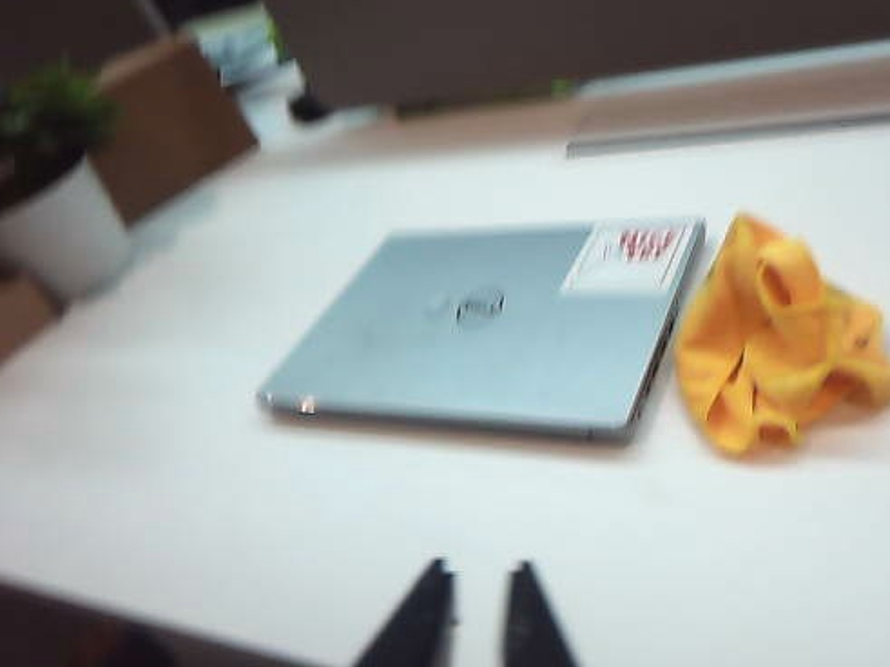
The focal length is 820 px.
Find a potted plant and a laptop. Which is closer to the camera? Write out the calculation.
Potted plant: at (46, 220), depth: about 89.9 cm
Laptop: at (521, 328), depth: about 62.8 cm
Compare the depths: 62.8 < 89.9
Closer to the camera: laptop
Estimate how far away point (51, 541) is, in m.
0.629
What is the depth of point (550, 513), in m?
0.506
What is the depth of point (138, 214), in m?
1.097
